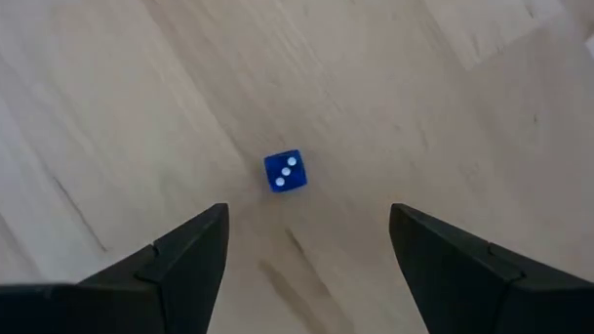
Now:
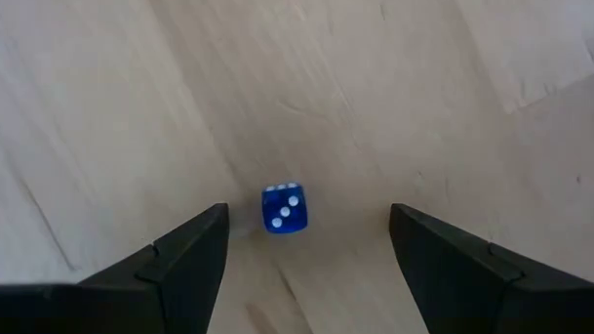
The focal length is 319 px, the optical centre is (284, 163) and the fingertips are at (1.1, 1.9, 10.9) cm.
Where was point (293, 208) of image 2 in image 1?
[293, 168]
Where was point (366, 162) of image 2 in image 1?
[351, 124]
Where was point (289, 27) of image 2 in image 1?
[270, 16]
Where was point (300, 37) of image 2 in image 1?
[281, 23]
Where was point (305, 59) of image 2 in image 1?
[288, 41]
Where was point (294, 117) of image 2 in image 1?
[284, 93]
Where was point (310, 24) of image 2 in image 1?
[288, 10]
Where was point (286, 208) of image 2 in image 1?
[286, 168]
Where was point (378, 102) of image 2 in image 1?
[354, 70]
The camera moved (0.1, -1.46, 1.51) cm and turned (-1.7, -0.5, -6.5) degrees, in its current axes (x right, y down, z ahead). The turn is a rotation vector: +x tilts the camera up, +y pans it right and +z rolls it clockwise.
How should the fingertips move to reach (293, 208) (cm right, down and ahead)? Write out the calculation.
In image 1: (293, 168)
Lens distortion: small
With the camera's turn undone = (293, 168) rotated by (1.7, 0.5, 6.5) degrees = (296, 160)
Parallax in y = 160 - 208 = -48 px
Pixels from centre = 160 - 163 = -3 px
Depth = (focal length * move down - pixels from centre * move ahead) / parallax = (319 * (-1.46) - (-3) * 1.51) / (-48) = (-465.74 - (-4.53)) / (-48) = -461.21 / (-48) = 9.6 cm
Right of the camera = (x - centre x) * depth / focal length = (293 - 284) * 9.6 / 319 = 0.3 cm
Down from the camera = (y - centre y) * depth / focal length = (208 - 163) * 9.6 / 319 = 1.4 cm
Offset = (right, down, depth) - fingertips = (0.3, 1.4, 9.6) - (1.1, 1.9, 10.9) = (-0.8, -0.5, -1.3) cm
Between the fingers? yes
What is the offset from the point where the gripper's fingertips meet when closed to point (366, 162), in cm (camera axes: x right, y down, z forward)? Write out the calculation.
In image 1: (351, 124)
Lens distortion: small
With the camera's turn undone = (351, 124) rotated by (1.7, 0.5, 6.5) degrees = (359, 122)
Parallax in y = 122 - 162 = -40 px
Pixels from centre = 122 - 163 = -41 px
Depth = (focal length * move down - pixels from centre * move ahead) / parallax = (319 * (-1.46) - (-41) * 1.51) / (-40) = (-465.74 - (-61.91)) / (-40) = -403.83 / (-40) = 10.1 cm
Right of the camera = (x - centre x) * depth / focal length = (366 - 284) * 10.1 / 319 = 2.6 cm
Down from the camera = (y - centre y) * depth / focal length = (162 - 163) * 10.1 / 319 = 0.0 cm
Offset = (right, down, depth) - fingertips = (2.6, 0.0, 10.1) - (1.1, 1.9, 10.9) = (1.5, -1.9, -0.8) cm
Between the fingers? no
